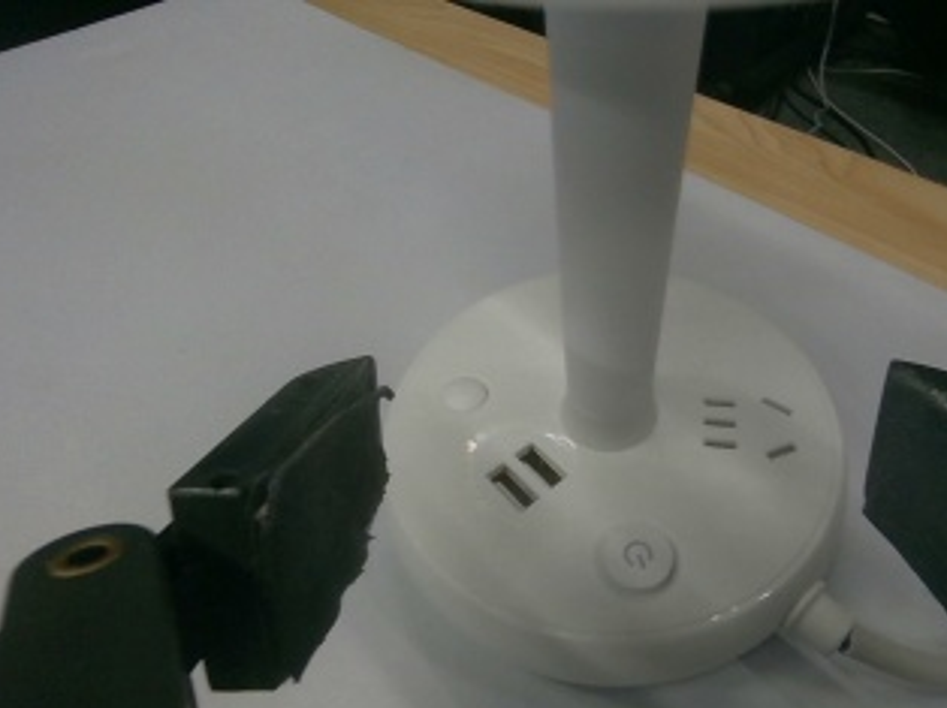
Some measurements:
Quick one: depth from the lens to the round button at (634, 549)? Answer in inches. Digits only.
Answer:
6
